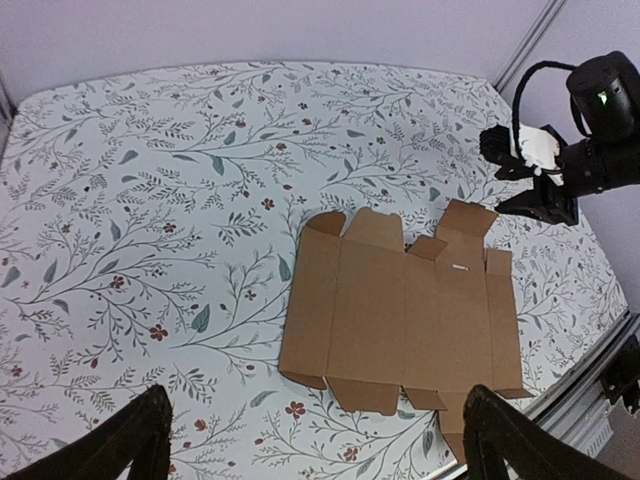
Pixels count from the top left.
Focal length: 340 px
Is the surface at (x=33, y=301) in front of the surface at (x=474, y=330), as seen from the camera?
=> yes
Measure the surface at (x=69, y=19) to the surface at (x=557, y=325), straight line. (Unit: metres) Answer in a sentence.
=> Measured in 3D, the distance from the surface at (x=69, y=19) to the surface at (x=557, y=325) is 0.930 meters.
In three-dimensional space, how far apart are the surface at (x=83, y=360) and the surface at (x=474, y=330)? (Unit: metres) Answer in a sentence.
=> Between the surface at (x=83, y=360) and the surface at (x=474, y=330), the distance is 0.475 meters.
